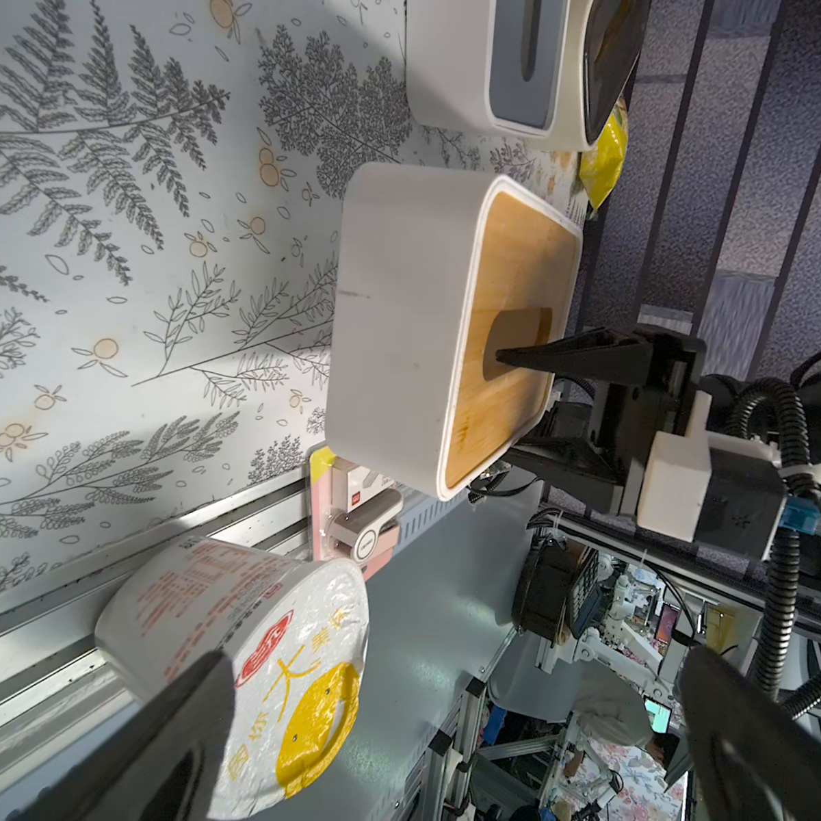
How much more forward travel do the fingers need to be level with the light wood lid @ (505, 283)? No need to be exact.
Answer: About 6 in
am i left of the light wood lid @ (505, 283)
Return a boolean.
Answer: True
